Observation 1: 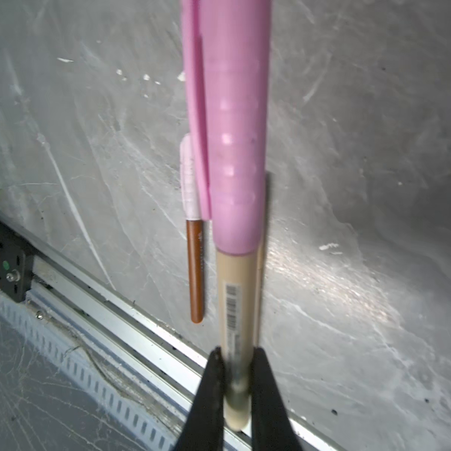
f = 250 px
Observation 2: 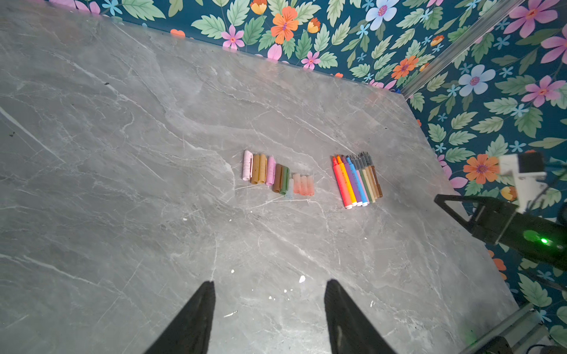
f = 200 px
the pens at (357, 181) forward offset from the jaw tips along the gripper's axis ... 35 cm.
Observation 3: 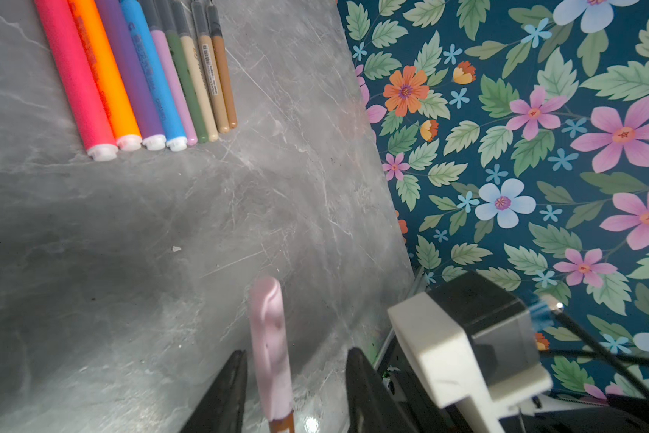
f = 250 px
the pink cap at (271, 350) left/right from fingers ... Left 1 cm.
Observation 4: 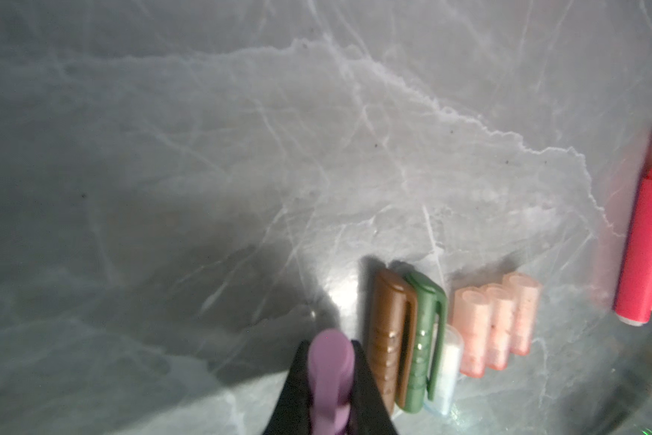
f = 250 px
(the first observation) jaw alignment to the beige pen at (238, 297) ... Right 0 cm / up 4 cm.
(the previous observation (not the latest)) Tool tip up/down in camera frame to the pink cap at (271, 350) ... Up.
